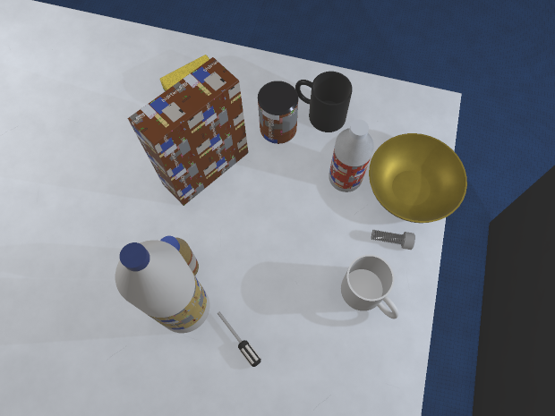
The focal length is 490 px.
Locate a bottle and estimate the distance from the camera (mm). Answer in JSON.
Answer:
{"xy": [351, 157], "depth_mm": 808}

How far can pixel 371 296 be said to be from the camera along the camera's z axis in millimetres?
847

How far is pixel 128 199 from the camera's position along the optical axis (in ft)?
3.036

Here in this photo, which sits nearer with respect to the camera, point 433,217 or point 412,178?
point 433,217

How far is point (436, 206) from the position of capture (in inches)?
35.53

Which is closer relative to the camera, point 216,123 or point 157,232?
point 216,123

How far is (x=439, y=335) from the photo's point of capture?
4.679 ft

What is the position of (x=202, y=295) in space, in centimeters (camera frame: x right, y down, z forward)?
(-11.7, 13.8, 77.1)

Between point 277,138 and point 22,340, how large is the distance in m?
0.561

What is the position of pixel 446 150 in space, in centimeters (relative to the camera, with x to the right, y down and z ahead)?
(32.1, -10.9, 90.8)

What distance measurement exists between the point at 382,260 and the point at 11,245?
65.2 cm

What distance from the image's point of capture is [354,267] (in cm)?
83.1

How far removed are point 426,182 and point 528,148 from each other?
3.149ft

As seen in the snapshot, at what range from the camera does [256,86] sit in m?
1.021

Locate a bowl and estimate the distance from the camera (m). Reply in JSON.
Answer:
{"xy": [417, 178], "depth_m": 0.934}

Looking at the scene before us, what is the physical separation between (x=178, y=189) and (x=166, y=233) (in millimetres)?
95

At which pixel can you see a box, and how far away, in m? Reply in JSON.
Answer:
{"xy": [193, 130], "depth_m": 0.757}

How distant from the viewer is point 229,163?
93.2 centimetres

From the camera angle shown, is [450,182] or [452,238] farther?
[452,238]

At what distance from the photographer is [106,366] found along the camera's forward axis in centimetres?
81.3

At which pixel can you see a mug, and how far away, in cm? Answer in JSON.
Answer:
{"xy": [328, 93], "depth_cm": 97.9}
